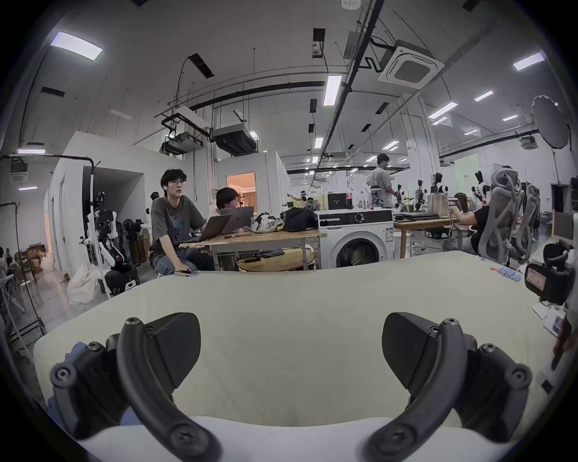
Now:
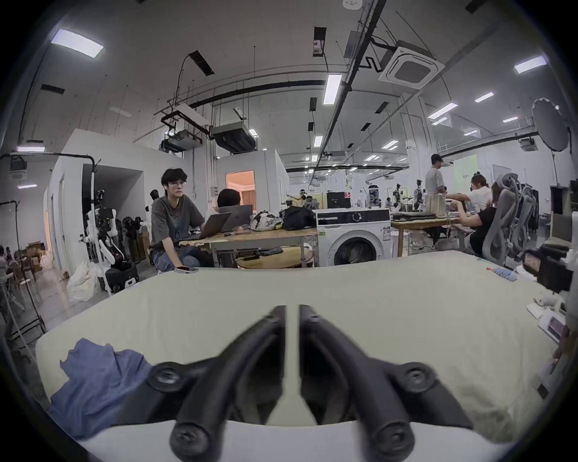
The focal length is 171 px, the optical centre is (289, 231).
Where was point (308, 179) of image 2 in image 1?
[309, 180]
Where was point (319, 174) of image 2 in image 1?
[320, 176]
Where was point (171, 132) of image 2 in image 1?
[171, 134]
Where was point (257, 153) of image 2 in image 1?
[258, 155]
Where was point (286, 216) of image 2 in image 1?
[287, 218]
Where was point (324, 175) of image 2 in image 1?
[325, 177]
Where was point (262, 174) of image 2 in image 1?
[263, 176]
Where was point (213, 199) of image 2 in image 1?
[214, 201]
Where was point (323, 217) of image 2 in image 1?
[325, 218]
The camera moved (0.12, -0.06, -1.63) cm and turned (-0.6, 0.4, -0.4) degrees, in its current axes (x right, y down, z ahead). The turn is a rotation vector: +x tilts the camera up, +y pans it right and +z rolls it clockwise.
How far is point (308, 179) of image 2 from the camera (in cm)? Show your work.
Same point in image 1: (309, 180)
Lens distortion: small
With the camera's turn undone = (309, 180) rotated by (0.6, -0.4, 0.4) degrees = (308, 178)
Parallax in y = 178 - 179 = -1 px, too small to triangulate
Depth ~ 813.8 cm
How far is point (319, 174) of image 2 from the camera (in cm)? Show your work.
Same point in image 1: (320, 176)
Lens distortion: small
With the camera's turn undone = (320, 176) rotated by (0.6, -0.4, 0.4) degrees = (319, 174)
Parallax in x = 319 - 319 = 0 px, too small to triangulate
Depth ~ 806.4 cm
